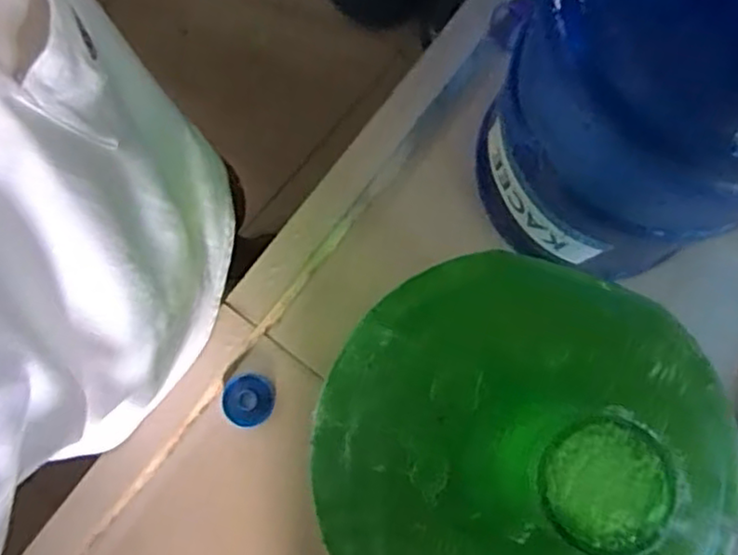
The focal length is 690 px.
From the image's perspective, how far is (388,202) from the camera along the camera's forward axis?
0.856 meters

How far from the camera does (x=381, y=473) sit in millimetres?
375

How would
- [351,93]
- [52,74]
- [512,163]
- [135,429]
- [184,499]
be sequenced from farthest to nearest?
[351,93], [184,499], [135,429], [512,163], [52,74]

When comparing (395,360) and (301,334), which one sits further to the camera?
(301,334)

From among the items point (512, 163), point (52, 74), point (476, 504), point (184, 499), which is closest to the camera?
point (52, 74)

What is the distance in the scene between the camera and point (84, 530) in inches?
27.92

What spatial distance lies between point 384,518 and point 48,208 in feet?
0.757

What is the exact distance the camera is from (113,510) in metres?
0.724

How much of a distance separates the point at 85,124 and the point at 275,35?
1372 mm

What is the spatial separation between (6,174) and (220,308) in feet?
1.640

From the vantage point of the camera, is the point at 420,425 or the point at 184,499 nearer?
the point at 420,425

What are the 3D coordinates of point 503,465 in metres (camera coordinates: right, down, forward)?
(0.069, 0.096, 0.354)

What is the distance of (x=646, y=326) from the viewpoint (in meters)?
0.392

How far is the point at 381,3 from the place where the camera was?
146.3cm

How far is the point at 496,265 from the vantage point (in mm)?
426

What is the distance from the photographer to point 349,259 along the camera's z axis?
83.9 centimetres

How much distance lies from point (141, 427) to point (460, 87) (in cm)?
54.2

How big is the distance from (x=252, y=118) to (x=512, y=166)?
1019mm

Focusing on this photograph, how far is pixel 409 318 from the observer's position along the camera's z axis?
16.17 inches

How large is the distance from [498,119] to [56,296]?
0.454 meters

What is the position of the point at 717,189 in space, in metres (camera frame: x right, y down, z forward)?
(0.229, -0.058, 0.453)

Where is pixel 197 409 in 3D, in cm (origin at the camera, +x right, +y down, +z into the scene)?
(-18.6, 14.3, 75.2)

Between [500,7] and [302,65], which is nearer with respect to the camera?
[500,7]
